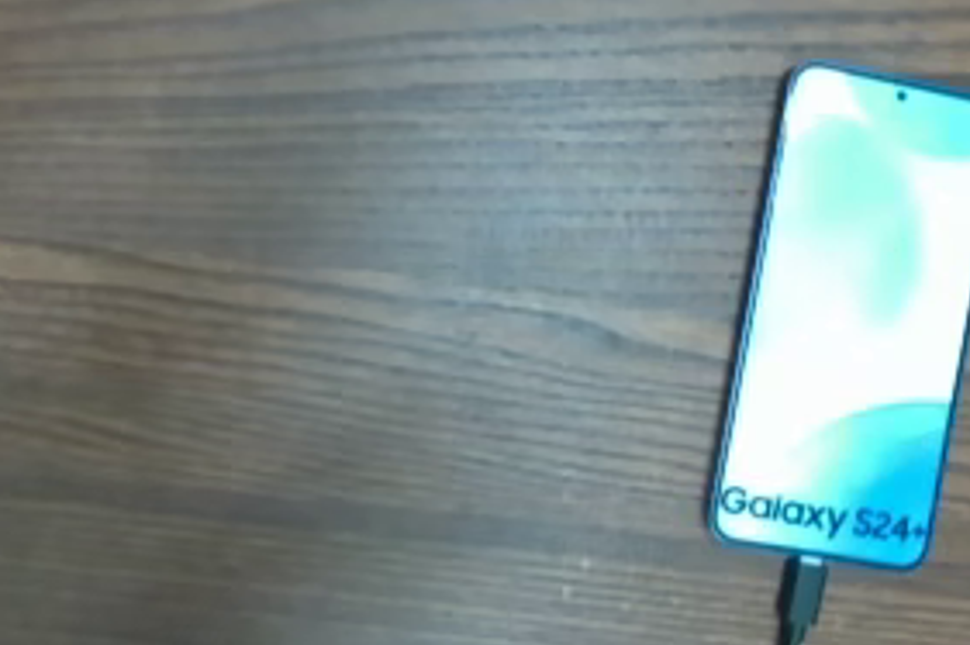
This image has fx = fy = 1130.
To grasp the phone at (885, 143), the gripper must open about 8 cm.
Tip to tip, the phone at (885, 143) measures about 16 cm.
